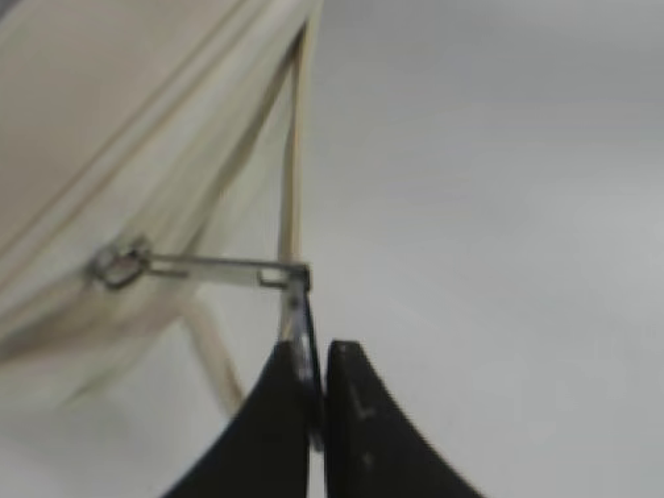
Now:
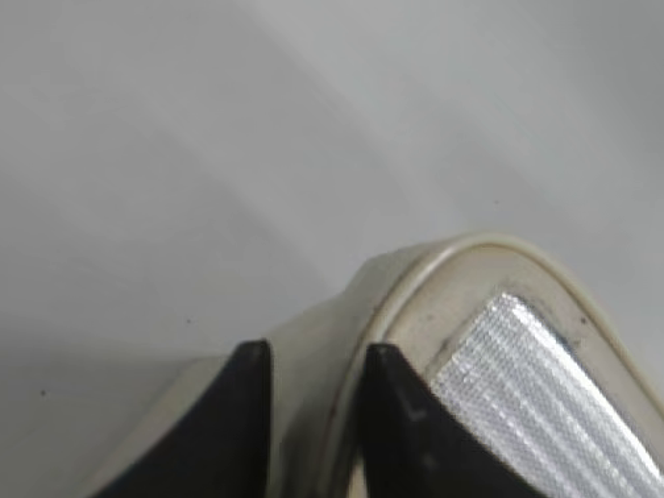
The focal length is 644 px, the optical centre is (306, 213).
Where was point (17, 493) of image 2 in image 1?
out of view
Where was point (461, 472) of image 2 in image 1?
on the gripper
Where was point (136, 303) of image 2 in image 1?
out of view
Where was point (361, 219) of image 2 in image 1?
out of view
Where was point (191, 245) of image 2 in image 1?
out of view
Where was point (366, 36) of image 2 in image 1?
out of view
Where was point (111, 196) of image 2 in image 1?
out of view
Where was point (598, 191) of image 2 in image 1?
out of view
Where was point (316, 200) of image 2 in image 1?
out of view
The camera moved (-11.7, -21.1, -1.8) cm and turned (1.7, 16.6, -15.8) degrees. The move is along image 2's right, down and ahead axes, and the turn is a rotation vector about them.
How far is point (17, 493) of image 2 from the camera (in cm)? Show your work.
Same point in image 1: out of view, so can't triangulate
Depth ≈ 19.9 cm
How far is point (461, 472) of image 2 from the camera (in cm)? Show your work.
Same point in image 1: it moves with the camera, so can't triangulate
Depth ≈ 7.6 cm
